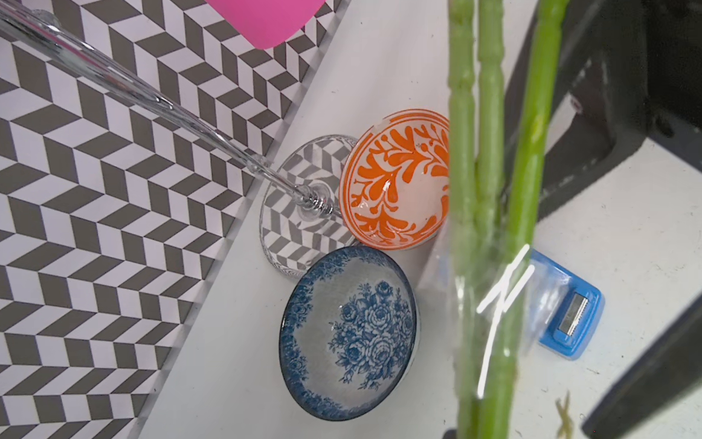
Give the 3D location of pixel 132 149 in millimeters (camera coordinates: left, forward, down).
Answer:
(196, 448, -62)

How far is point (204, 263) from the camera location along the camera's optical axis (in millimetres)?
520

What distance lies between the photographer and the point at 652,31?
3.52 inches

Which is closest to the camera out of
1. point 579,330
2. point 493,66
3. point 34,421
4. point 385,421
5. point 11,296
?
point 493,66

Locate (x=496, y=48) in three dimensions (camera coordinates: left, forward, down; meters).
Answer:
(-0.027, 0.069, -0.029)

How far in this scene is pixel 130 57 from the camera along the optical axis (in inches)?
16.83

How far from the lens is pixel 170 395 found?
47.8 centimetres

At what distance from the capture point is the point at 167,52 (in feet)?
1.460

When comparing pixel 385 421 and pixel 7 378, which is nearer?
pixel 385 421

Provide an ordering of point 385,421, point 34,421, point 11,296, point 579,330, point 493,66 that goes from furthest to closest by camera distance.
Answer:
1. point 34,421
2. point 11,296
3. point 385,421
4. point 579,330
5. point 493,66

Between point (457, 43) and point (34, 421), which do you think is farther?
point (34, 421)

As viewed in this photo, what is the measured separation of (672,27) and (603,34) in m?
0.023

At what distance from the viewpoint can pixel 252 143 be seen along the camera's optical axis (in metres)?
0.522

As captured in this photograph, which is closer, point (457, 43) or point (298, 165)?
point (457, 43)

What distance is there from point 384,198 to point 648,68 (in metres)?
0.272

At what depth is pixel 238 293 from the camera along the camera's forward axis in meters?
0.468

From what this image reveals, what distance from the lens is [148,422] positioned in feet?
1.578

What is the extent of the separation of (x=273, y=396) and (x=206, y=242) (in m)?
0.192

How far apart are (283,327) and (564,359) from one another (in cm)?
21.7

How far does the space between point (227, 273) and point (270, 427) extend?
160mm

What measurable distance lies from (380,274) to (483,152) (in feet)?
0.918

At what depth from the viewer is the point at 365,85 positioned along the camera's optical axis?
0.453m

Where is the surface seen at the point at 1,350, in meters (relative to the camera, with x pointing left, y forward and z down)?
(0.279, 0.426, 0.101)
